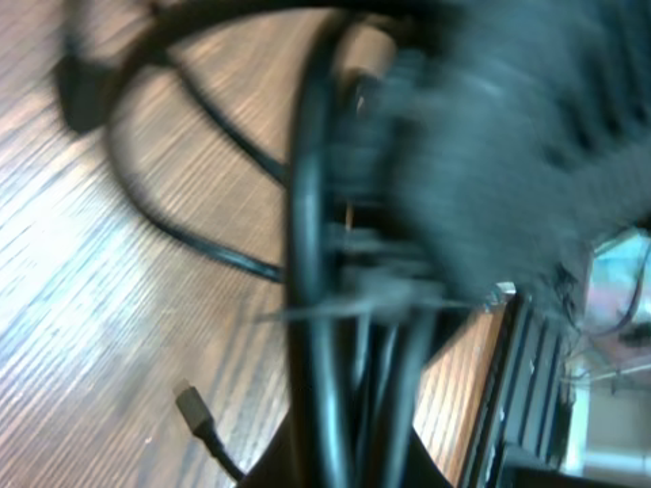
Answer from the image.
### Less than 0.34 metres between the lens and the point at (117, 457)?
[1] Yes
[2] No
1

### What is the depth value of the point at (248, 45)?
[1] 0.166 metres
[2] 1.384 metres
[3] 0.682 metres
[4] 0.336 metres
4

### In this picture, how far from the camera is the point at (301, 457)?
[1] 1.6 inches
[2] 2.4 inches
2

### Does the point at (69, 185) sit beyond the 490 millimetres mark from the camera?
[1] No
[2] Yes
1

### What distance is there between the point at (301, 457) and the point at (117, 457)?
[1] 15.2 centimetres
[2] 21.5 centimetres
2

